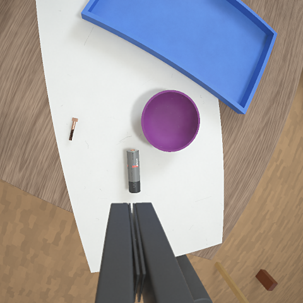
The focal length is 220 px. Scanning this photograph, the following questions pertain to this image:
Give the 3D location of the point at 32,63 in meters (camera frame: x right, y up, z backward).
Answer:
(-0.174, 0.133, -0.278)

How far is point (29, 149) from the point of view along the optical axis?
0.302 meters

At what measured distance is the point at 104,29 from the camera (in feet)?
0.960

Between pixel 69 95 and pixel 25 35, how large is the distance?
0.125 meters

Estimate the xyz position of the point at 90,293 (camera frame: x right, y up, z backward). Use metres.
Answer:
(-0.426, -1.086, -1.400)

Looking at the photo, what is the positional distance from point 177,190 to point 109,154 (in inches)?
5.08

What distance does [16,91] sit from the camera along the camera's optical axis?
280 millimetres

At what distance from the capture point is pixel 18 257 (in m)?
1.224

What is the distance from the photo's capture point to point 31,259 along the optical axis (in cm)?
124.7

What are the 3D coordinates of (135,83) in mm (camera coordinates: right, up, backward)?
(-22, 101, -319)

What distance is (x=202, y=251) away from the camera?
1.345 ft

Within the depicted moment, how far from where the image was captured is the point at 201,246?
0.406 m

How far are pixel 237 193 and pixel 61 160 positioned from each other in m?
0.322

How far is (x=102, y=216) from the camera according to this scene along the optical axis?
348mm

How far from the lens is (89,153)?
32.4cm
